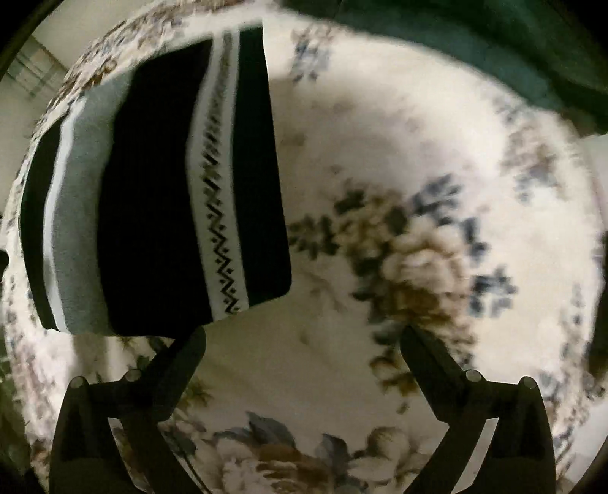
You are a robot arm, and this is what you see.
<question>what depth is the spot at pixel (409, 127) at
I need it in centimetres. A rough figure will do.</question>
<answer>about 9 centimetres</answer>
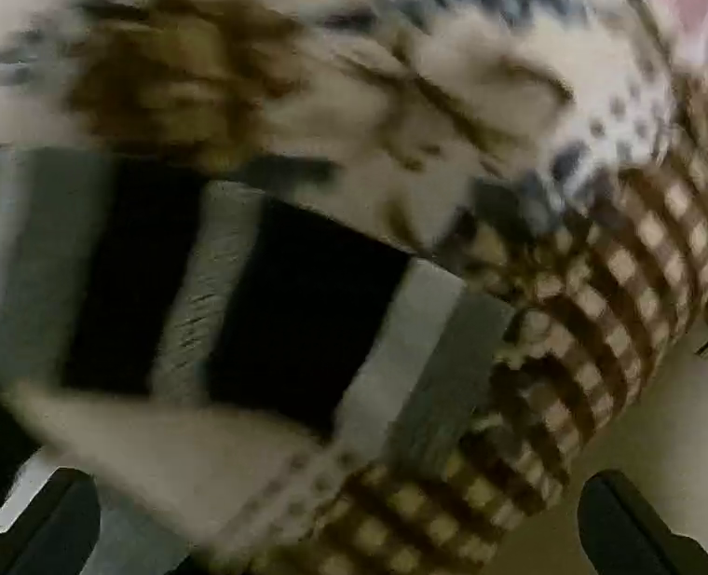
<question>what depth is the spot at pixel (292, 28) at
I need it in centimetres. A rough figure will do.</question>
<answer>about 27 centimetres</answer>
